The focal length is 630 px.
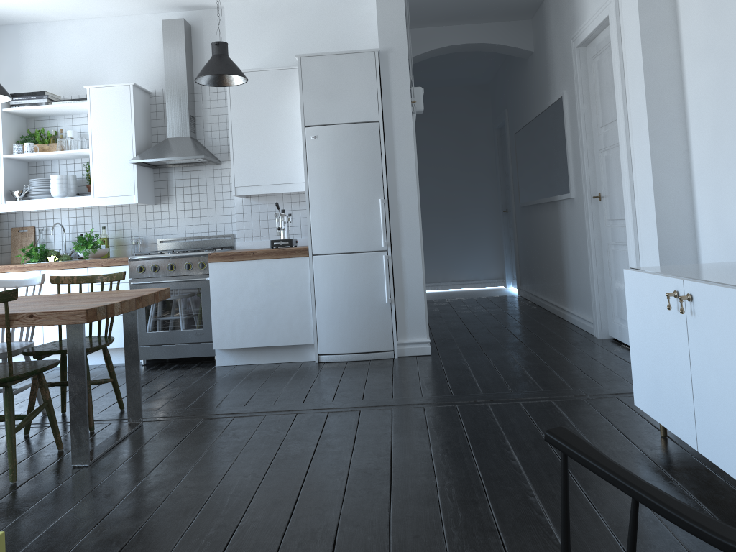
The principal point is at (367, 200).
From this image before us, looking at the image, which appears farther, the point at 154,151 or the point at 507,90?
the point at 507,90

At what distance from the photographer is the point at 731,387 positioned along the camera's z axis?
1991 millimetres

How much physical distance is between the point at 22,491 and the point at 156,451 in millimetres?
572

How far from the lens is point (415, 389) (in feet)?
12.6

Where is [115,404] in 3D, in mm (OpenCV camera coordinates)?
(-1571, 1267, 3935)

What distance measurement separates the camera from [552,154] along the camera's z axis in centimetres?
614

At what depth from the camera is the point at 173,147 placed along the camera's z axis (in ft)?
17.7

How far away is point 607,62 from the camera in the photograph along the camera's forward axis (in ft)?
15.3

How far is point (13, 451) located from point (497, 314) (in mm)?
4930

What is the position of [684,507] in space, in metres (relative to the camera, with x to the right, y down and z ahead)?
(0.42, 0.41, 0.84)

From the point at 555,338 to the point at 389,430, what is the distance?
2530 millimetres

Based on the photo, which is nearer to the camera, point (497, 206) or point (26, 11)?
point (26, 11)

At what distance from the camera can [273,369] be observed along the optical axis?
4646 millimetres

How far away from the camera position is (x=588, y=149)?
5.10 m

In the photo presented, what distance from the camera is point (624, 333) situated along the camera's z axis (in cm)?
468

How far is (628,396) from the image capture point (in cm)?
340

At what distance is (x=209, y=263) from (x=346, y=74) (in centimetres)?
180

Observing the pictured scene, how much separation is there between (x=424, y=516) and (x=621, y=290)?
3073 mm

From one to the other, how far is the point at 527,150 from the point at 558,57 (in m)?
1.64

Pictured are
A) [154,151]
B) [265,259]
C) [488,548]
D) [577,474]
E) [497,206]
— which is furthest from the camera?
[497,206]

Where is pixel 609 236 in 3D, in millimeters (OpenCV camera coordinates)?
(1857, 279, 4874)

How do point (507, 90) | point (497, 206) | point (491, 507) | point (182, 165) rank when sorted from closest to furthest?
1. point (491, 507)
2. point (182, 165)
3. point (507, 90)
4. point (497, 206)

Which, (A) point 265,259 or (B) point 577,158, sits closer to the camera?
(A) point 265,259
